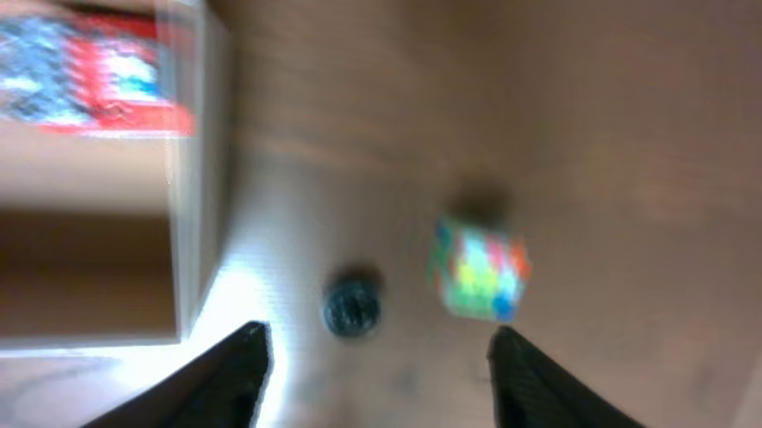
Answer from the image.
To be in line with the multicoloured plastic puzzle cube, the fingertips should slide 3.0 in right.
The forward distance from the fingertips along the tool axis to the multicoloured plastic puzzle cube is 7.0 in.
